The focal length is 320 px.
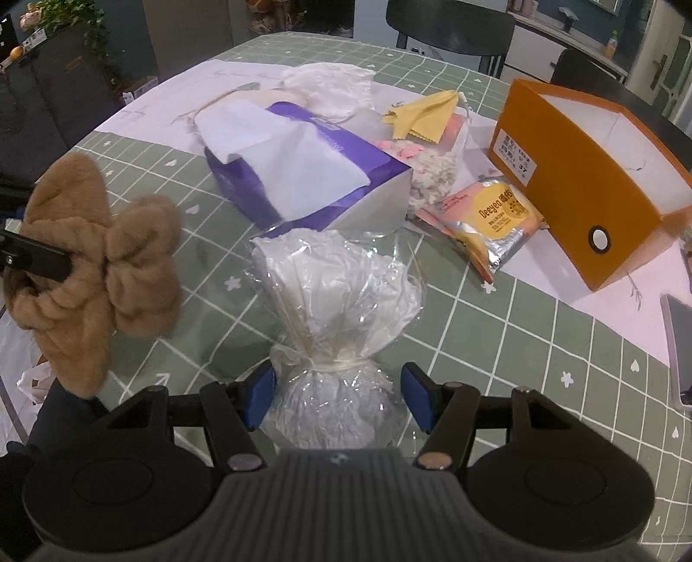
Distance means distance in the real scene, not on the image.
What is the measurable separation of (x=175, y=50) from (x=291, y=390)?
265.2 cm

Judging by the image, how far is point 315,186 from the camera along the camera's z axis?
0.195 m

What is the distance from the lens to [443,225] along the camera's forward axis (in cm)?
26.3

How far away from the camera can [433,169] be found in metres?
0.270

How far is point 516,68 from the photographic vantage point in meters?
1.371

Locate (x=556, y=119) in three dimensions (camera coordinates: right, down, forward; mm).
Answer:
(207, -165, 228)

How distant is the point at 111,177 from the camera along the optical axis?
32.9 cm

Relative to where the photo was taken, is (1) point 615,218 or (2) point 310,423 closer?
(2) point 310,423

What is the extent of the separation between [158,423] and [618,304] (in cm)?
38.3

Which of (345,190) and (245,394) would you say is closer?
(245,394)

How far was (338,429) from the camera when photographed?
0.113 metres

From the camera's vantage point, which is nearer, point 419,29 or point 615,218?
point 615,218

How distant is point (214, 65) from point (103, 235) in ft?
1.930

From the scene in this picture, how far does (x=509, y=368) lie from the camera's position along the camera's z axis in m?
0.219

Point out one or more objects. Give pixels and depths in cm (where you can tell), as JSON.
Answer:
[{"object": "snack packet", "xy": [498, 221], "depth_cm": 26.2}, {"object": "clear plastic bag", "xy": [337, 303]}]

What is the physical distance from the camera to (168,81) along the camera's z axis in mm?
484

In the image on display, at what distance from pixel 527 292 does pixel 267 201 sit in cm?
22.6

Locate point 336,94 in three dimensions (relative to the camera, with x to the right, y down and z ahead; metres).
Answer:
(-0.006, -0.249, 0.359)
